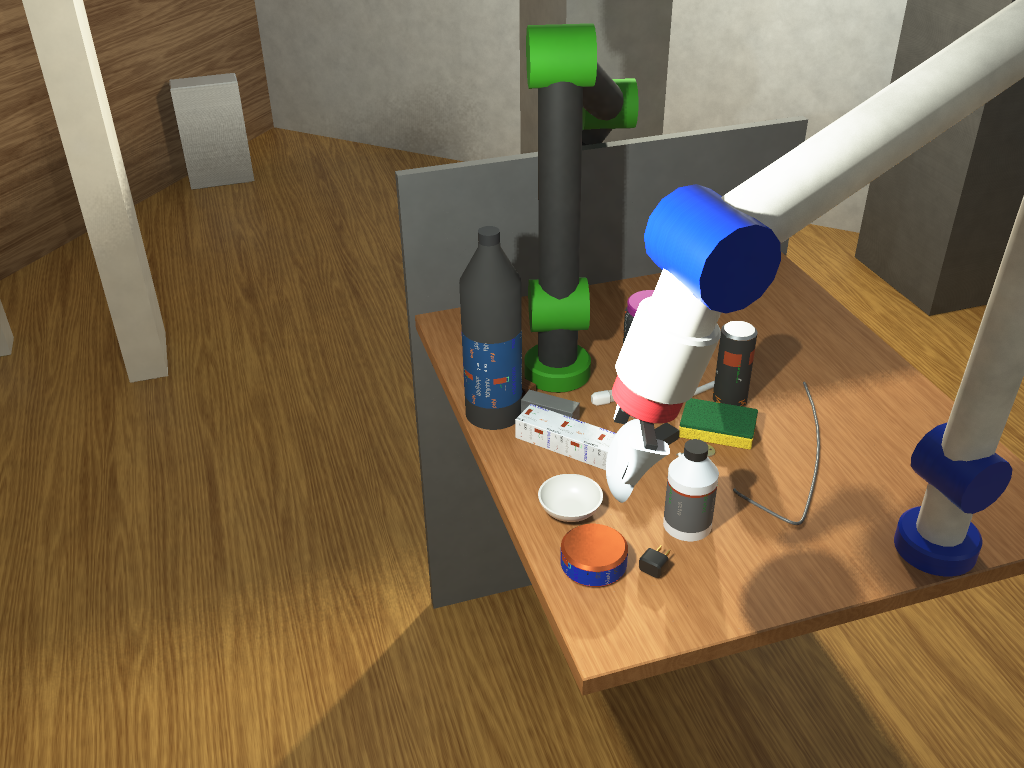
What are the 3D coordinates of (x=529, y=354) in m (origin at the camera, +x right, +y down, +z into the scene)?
(0.028, -0.048, 1.632)

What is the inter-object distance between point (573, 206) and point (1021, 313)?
620 millimetres

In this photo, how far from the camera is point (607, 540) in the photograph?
1281mm

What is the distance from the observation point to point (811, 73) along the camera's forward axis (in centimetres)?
347.3

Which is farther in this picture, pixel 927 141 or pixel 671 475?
pixel 671 475

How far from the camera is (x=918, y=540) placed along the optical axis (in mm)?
1274

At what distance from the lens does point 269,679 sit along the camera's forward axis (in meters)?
2.087

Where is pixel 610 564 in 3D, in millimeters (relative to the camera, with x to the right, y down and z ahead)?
(122, 223, 1247)

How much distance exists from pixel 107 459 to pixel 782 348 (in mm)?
1836

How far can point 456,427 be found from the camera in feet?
6.477

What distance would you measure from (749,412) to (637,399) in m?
0.671

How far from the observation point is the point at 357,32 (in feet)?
13.699

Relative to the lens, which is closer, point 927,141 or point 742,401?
point 927,141

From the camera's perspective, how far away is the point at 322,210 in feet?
12.829

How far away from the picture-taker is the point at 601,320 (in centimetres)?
178.1

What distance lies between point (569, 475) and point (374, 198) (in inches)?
110.47

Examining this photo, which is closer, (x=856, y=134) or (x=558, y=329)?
(x=856, y=134)
